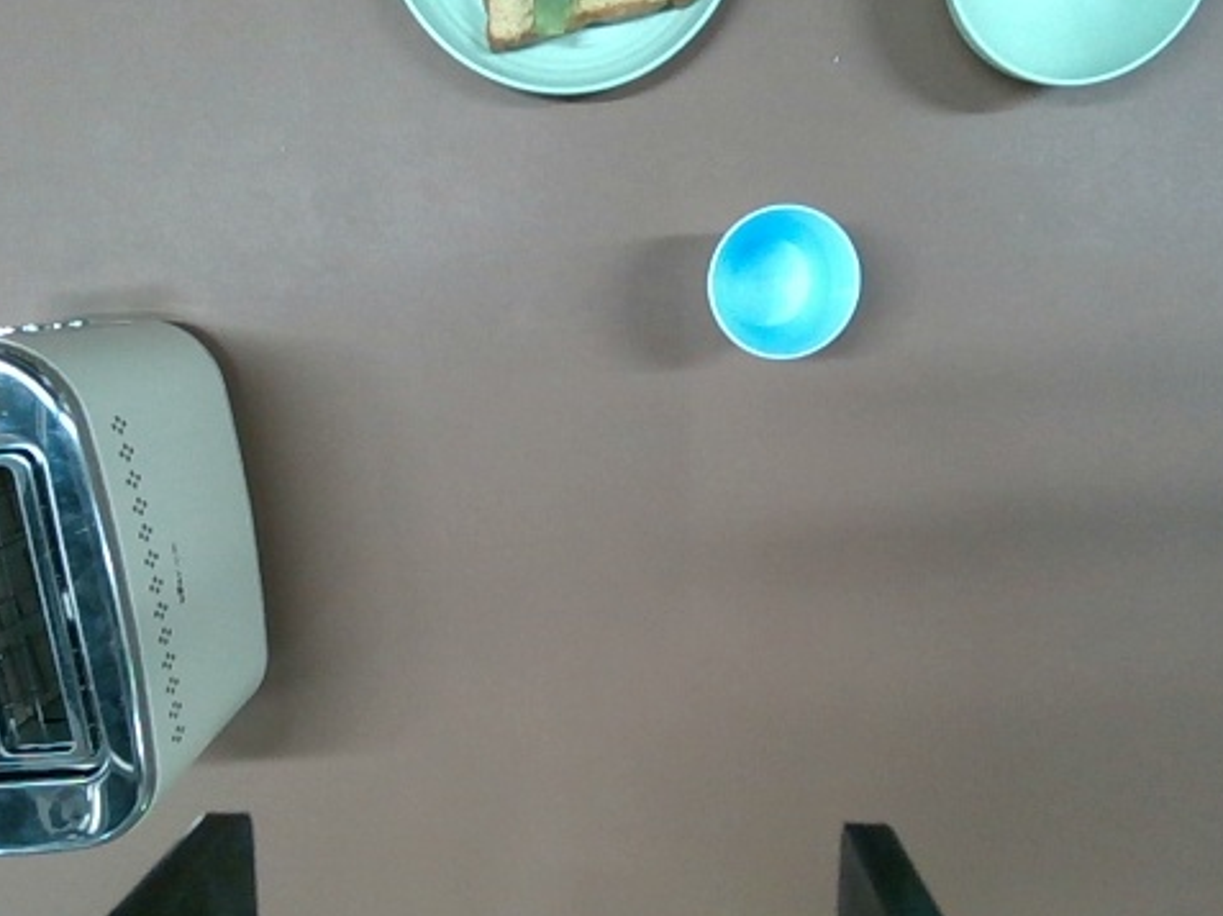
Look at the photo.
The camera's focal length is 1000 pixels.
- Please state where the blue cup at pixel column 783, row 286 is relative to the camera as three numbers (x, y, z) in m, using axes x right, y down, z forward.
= 0.100, -0.125, 0.577
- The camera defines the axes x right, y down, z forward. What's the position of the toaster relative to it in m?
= -0.245, -0.019, 0.437
